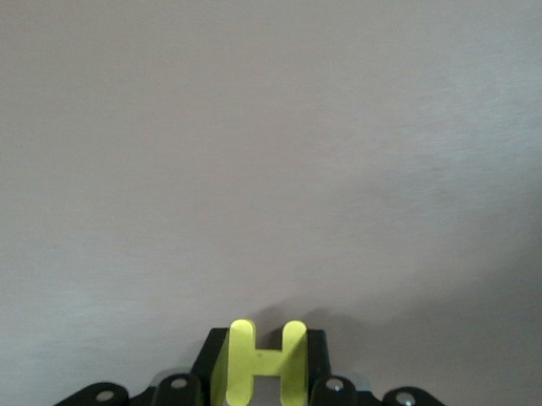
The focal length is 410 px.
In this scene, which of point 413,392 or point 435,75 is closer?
point 413,392

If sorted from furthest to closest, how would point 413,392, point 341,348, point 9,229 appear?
point 9,229 → point 341,348 → point 413,392

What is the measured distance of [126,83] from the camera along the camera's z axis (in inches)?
7.72

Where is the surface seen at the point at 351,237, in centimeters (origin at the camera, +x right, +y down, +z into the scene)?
(3.5, 1.5, 17.7)

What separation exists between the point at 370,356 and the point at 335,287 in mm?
32

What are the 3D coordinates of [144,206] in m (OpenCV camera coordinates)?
(-0.057, 0.002, 0.187)

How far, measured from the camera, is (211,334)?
0.508 ft

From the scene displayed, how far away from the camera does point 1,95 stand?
20.1cm

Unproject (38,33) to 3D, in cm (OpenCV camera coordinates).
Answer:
(-11.3, -8.3, 20.4)

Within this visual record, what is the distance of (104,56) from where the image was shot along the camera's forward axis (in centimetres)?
19.9

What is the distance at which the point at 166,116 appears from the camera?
0.19m

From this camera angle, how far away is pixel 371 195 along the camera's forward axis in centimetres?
17.8

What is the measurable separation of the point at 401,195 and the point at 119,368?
0.477ft

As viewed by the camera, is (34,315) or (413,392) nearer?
(413,392)

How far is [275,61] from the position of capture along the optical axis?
0.19 meters

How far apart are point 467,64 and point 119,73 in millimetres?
163

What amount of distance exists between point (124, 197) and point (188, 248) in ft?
0.12

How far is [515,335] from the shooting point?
6.46 inches

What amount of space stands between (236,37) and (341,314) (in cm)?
13.6

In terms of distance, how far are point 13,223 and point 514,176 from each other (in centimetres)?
22.8

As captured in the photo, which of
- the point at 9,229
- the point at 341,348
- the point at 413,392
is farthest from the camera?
the point at 9,229

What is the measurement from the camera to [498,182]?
0.17 m

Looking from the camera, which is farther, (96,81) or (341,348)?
(96,81)
